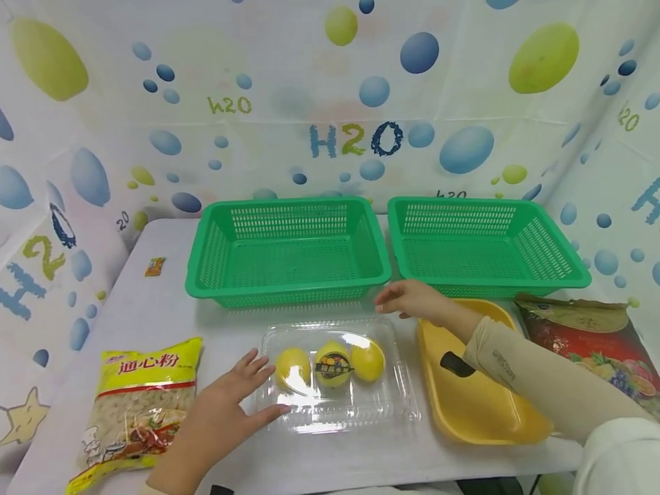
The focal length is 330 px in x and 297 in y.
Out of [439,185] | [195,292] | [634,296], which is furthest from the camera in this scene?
[439,185]

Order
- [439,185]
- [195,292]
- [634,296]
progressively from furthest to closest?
[439,185] → [634,296] → [195,292]

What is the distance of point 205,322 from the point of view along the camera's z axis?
24.12 inches

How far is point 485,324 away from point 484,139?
52.6 centimetres

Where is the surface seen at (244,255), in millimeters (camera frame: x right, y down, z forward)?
(-184, 19, 718)

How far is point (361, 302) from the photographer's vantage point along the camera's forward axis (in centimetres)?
62.8

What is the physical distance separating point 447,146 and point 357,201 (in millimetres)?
248

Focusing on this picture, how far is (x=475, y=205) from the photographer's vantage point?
0.754m

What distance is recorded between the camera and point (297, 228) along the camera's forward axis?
0.813 metres

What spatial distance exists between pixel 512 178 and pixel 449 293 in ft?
1.246

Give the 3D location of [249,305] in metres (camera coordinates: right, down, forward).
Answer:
(-0.151, 0.122, 0.626)

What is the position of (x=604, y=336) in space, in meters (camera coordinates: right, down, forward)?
(0.478, 0.172, 0.553)

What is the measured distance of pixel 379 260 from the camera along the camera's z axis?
1.972ft

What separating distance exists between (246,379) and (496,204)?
2.200 ft

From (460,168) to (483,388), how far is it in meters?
0.540

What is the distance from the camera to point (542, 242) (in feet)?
2.241

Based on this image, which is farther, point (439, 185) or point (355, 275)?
point (439, 185)

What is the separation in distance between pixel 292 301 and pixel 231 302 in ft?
0.369

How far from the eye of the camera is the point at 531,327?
57.8 centimetres

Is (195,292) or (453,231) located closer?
(195,292)

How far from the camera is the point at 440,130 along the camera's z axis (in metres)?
0.691

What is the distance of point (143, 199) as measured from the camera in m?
0.819

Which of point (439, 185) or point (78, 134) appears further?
point (439, 185)
